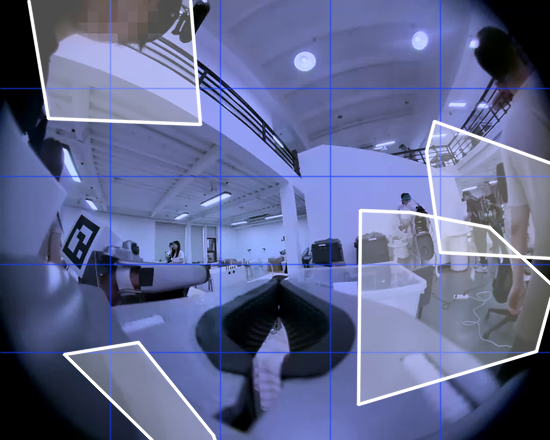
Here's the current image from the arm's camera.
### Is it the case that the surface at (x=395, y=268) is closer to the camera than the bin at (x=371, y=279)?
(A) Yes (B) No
(A)

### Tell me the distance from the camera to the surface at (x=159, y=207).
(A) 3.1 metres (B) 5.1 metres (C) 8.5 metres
(A)

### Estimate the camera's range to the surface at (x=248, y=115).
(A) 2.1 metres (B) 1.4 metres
(A)

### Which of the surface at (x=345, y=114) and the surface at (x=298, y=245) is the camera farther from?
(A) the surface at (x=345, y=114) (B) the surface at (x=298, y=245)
(A)

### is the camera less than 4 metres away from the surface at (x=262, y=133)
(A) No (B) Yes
(B)

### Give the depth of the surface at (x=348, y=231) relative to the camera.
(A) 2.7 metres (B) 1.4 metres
(A)

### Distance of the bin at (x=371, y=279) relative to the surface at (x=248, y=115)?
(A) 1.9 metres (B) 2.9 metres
(B)

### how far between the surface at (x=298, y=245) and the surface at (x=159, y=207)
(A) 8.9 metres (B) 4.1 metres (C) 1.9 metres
(B)

